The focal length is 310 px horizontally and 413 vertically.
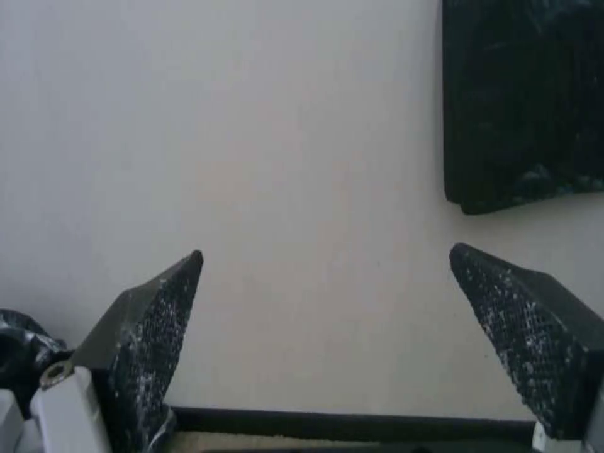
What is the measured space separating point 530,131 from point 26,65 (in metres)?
0.837

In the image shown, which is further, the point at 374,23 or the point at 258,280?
the point at 258,280

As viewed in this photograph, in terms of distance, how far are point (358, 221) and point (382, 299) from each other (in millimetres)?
127

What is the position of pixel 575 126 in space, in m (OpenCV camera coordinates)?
(0.365, -0.105, 0.411)

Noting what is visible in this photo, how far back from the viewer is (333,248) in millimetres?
570

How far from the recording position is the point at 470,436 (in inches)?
25.16

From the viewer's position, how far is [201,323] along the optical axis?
0.679 meters

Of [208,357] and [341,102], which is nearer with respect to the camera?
[341,102]

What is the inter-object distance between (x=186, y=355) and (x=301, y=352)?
272 millimetres

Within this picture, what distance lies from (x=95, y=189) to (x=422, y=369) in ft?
2.323

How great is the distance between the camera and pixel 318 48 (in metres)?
0.470

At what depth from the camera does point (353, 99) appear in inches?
19.10

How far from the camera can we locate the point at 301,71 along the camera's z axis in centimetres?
48.5

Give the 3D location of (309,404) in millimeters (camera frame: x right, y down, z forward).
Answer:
(15, 294, 696)

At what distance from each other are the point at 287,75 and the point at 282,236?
0.214 metres

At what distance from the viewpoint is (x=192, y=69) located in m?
0.513

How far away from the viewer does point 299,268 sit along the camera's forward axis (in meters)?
0.594

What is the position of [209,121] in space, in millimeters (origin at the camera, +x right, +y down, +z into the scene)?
(-161, -143, 534)

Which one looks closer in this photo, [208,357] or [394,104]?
[394,104]

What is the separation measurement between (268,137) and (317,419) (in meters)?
0.484

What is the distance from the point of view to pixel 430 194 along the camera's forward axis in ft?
1.675
